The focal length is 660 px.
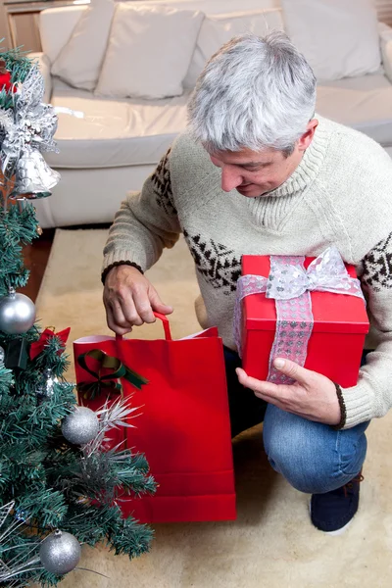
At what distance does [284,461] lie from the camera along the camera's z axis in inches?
49.1

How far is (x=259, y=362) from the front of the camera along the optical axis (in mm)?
1137

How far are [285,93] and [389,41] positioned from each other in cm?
242

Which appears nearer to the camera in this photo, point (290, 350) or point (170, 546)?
point (290, 350)

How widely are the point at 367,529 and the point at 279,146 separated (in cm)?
90

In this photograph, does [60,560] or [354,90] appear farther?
[354,90]

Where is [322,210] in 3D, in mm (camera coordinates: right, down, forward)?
(228, -151, 1184)

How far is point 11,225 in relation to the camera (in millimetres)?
918

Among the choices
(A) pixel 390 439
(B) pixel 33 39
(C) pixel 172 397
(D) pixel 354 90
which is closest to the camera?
(C) pixel 172 397

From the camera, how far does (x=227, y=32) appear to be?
3010mm

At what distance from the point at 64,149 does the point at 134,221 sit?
3.95 ft

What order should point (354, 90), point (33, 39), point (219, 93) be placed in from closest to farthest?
1. point (219, 93)
2. point (354, 90)
3. point (33, 39)

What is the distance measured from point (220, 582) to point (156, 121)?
190cm

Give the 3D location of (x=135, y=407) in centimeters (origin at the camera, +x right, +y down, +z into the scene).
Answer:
(-12, 22, 126)

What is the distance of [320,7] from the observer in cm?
304

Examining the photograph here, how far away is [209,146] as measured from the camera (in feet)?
3.37

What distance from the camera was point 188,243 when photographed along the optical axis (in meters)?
1.35

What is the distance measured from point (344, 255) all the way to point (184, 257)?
1.35 metres

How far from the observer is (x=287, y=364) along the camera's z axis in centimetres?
110

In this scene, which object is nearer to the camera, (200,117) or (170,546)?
(200,117)

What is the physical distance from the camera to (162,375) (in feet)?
4.05

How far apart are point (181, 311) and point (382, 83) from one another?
1554mm

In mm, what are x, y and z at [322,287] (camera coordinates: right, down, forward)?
(213, -11, 1104)
